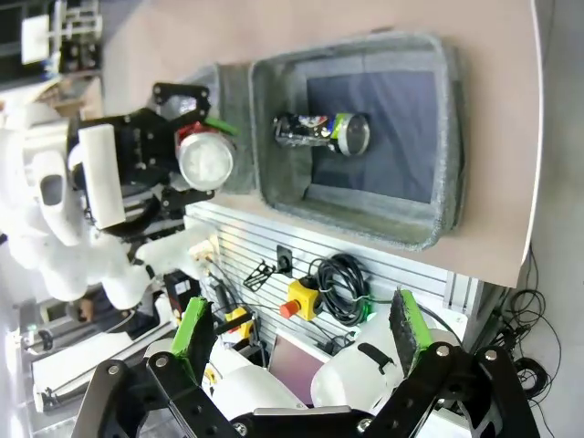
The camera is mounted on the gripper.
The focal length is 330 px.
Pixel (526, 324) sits 105 centimetres from the camera.
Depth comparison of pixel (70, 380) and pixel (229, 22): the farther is pixel (70, 380).
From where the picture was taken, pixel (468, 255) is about 37 centimetres away.
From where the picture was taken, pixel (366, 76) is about 39 centimetres away.
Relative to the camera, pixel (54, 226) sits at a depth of 25 centimetres.
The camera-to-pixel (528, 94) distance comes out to 26 centimetres.
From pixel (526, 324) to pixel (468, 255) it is 106 centimetres.
